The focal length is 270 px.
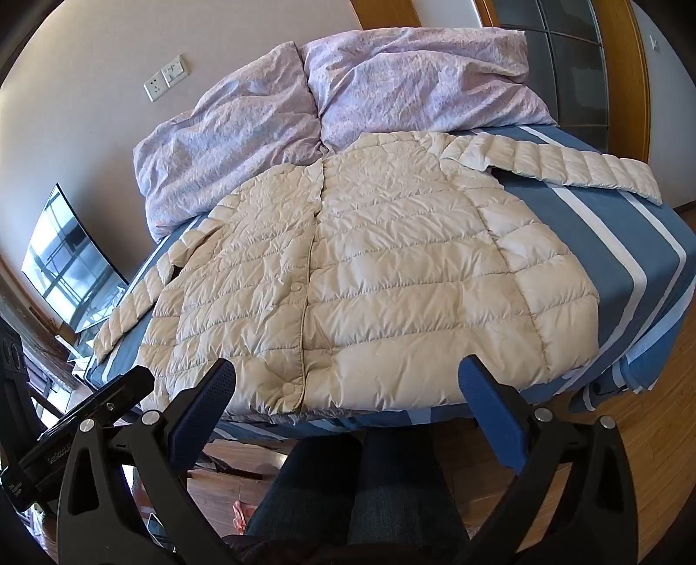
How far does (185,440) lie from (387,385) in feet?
0.428

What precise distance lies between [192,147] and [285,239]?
1.809ft

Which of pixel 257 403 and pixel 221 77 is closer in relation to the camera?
pixel 257 403

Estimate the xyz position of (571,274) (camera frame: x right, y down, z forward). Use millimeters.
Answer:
(183, -5, 162)

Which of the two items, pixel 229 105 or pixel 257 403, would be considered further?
pixel 229 105

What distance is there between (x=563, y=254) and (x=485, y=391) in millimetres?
184

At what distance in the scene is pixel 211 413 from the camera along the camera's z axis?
0.268ft

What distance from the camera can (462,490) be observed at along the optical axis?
56.5 cm

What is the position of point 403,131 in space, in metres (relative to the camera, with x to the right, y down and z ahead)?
(0.128, -0.337, 0.531)

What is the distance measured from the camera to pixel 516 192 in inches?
11.63

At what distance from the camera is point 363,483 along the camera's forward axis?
1.018 ft

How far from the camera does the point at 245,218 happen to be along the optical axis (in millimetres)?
455

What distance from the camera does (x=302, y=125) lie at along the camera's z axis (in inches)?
22.80

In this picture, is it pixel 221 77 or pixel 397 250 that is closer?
pixel 397 250

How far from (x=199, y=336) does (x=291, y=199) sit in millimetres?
274

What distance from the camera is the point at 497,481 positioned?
1.772ft

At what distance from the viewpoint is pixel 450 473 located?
61.9cm

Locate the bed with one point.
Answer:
[609, 244]
